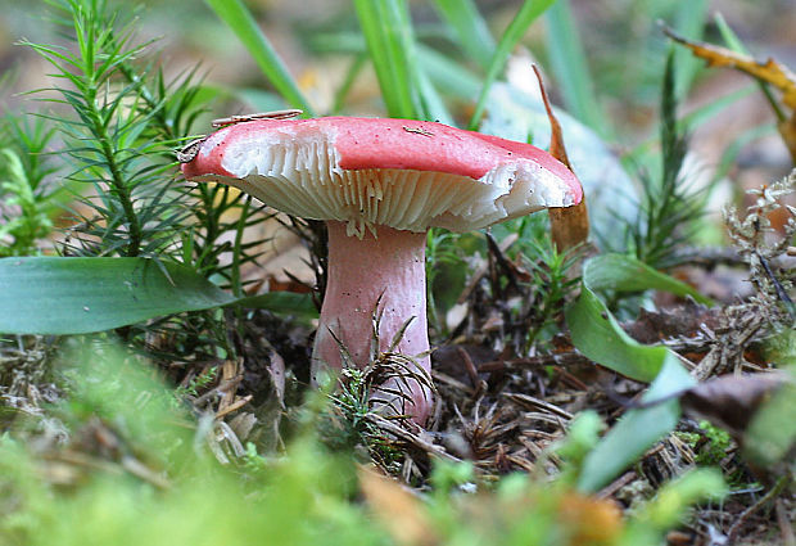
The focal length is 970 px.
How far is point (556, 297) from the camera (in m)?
0.188
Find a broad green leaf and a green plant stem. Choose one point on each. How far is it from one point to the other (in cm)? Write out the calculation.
Broad green leaf: at (625, 362), depth ~ 15.5 cm
Green plant stem: at (116, 176), depth ~ 16.8 cm
Difference in the image plane ~ 9.1 cm
Depth difference = 16.8 - 15.5 = 1.3 cm
Straight-line distance = sqrt(difference in the image plane**2 + depth difference**2) = sqrt(9.1**2 + 1.3**2) = 9.2 cm
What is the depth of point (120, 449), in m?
0.126
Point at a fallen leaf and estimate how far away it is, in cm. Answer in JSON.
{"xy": [568, 216], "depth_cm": 20.1}
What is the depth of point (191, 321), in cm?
17.9
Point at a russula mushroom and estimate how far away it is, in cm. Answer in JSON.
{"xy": [379, 210], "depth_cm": 16.5}
